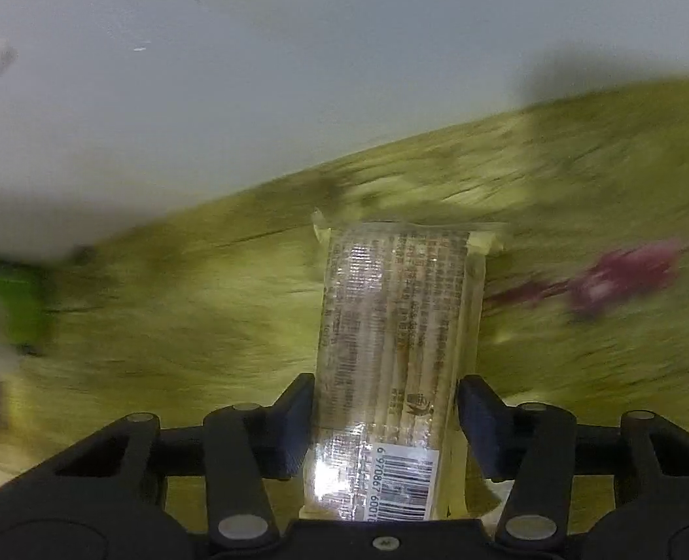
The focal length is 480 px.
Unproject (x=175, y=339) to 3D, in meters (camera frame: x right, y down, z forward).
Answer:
(-0.096, 0.033, 0.263)

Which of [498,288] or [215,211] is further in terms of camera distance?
[215,211]

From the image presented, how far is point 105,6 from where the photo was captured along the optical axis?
110mm

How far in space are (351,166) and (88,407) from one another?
250mm

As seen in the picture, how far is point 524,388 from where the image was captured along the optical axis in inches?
6.58

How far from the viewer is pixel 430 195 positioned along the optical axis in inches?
7.74

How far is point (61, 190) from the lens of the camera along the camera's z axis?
231mm

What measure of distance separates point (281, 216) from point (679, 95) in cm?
18.6

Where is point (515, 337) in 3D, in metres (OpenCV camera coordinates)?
(0.062, 0.022, 0.171)

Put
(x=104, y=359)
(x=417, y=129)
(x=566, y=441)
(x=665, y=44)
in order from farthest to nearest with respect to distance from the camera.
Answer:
(x=104, y=359)
(x=417, y=129)
(x=665, y=44)
(x=566, y=441)

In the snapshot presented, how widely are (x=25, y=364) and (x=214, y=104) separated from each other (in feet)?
1.135

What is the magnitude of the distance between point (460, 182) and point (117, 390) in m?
0.244

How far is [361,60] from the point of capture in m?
0.150

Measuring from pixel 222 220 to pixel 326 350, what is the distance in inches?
5.70

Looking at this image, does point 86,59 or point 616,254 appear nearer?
point 86,59

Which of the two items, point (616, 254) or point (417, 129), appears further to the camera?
point (417, 129)

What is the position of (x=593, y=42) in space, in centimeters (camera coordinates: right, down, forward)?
(8.2, -8.0, 13.4)

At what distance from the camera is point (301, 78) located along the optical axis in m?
0.159

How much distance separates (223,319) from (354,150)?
10.7 centimetres

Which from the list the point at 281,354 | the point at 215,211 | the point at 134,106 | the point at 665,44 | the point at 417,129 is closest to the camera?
the point at 665,44

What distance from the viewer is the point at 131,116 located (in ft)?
0.562

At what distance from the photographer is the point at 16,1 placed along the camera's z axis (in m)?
0.098

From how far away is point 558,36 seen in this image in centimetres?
13.4
